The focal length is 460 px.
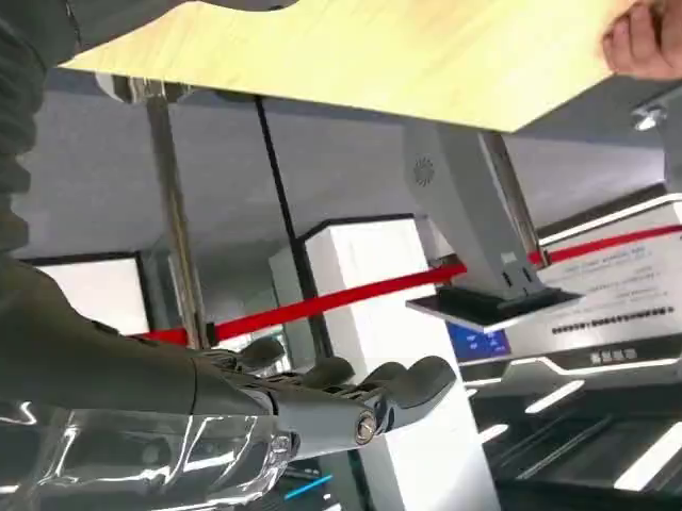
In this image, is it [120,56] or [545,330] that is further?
[545,330]

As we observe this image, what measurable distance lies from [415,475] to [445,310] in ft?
8.754

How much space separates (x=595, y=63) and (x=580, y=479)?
4.068 metres

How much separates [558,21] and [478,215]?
105.3 cm

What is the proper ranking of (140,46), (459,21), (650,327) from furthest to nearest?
(650,327), (459,21), (140,46)

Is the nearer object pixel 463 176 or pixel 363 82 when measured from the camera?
pixel 363 82

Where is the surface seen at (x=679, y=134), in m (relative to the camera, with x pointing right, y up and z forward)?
(2.263, 0.810, 3.059)

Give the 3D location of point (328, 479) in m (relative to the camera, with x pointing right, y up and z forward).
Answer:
(-0.103, -1.873, 3.809)

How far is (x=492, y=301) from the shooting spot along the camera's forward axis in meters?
1.346

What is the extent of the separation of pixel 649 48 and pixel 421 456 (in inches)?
142.95

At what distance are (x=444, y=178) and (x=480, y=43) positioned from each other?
107.6 centimetres

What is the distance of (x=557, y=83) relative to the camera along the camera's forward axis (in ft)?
1.776

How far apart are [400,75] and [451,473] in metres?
3.856

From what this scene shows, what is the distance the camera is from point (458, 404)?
3938 millimetres

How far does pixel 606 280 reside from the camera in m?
5.817

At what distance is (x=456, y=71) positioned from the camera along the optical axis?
452mm

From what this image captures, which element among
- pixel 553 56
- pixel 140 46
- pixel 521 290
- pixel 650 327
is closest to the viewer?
pixel 140 46

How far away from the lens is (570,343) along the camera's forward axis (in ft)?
19.118

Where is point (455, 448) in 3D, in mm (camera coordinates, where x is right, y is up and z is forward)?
(942, -1594, 3764)

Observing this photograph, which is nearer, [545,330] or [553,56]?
[553,56]

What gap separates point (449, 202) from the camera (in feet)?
4.813

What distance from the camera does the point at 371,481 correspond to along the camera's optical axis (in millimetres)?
3629

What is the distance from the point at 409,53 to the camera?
396 millimetres
